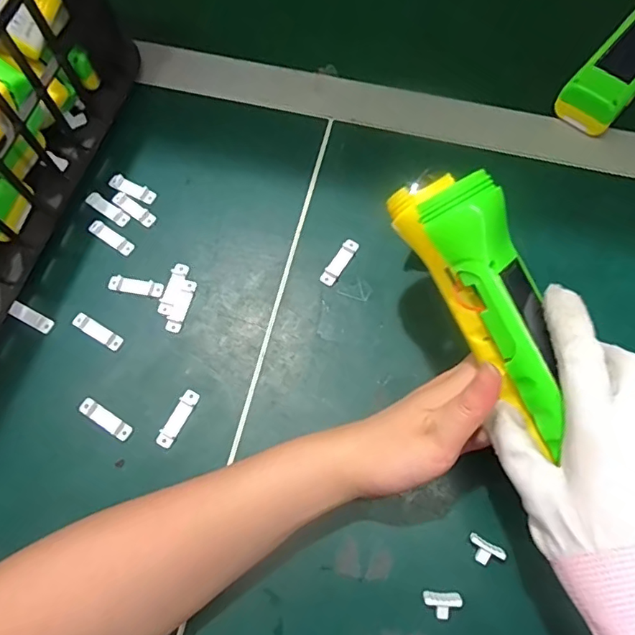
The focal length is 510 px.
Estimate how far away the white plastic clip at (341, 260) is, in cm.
35.2
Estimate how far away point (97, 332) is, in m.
0.336
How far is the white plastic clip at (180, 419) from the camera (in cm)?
31.8
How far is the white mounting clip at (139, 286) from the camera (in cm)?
34.8
